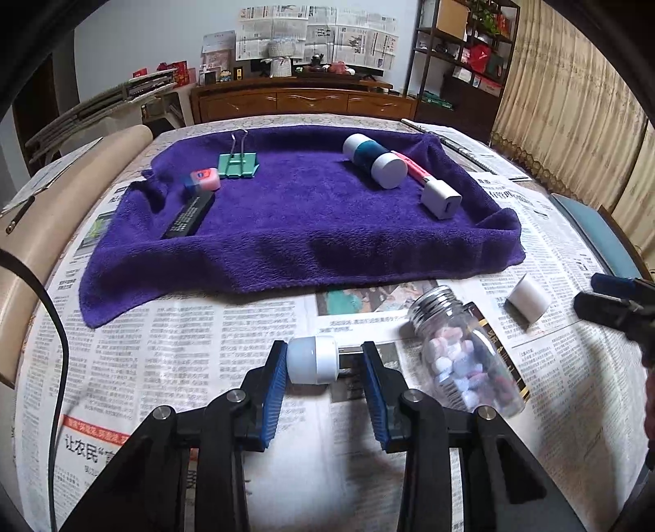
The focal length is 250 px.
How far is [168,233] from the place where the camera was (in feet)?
0.525

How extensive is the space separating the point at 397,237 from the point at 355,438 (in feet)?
0.371

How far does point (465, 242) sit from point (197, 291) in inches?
7.18

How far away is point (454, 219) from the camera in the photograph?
21.5 cm

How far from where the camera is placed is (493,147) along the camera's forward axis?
200.8 cm

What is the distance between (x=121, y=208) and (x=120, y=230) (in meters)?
0.028

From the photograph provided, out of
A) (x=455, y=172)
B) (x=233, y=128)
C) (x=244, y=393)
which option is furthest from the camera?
(x=233, y=128)

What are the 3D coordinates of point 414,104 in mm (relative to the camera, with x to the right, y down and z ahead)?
(779, -1549, 1662)

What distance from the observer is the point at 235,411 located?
0.223 ft

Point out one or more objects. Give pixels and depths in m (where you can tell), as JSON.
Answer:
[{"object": "newspapered tabletop", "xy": [164, 348], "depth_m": 0.124}, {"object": "small white capped cylinder", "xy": [313, 359], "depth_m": 0.105}, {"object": "white roll", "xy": [528, 303], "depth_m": 0.145}, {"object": "purple towel", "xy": [303, 221]}]

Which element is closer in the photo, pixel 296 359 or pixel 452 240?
pixel 296 359

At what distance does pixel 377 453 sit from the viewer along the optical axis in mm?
100

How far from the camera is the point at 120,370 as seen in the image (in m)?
0.110

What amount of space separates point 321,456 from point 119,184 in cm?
39.6

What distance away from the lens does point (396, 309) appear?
15.3 centimetres

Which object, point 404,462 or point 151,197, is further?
point 151,197

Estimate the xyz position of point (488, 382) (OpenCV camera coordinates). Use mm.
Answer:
(79, 47, 96)

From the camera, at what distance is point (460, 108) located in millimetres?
1749
